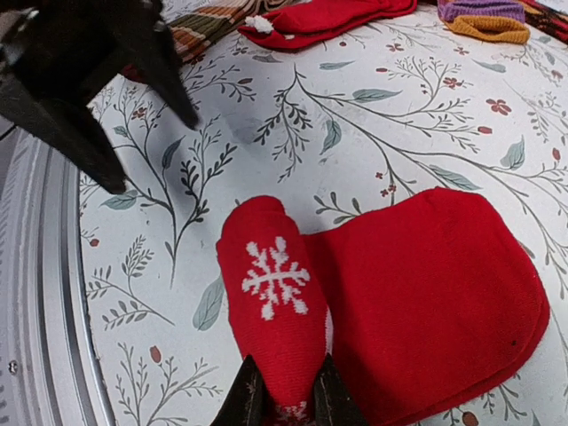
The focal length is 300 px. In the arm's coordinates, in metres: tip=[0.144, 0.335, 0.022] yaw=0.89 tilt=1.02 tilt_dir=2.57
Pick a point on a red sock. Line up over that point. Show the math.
Red sock: pixel (304, 24)
Spot straight below the gripper: (297, 367)
Offset right in the image ≈ 0.021 m
Offset up in the image ≈ 0.231 m
Image right, in the arm's axes = (cos(yaw), sin(yaw)) = (cos(0.89), sin(0.89)) = (0.629, 0.777)
Image up, in the arm's axes = (-sin(yaw), cos(yaw)) = (-0.777, 0.629)
Move = offset right × image right + offset up × image up = 0.021 × (0.629, 0.777) + 0.231 × (-0.777, 0.629) = (-0.166, 0.162) m
New position = tip + move = (0.144, 0.335) + (-0.166, 0.162) = (-0.022, 0.497) m
Distance to move = √((-0.166)² + 0.162²) = 0.232 m
Lined up before the move (within 0.02 m)? 0.232 ≥ 0.02, so no
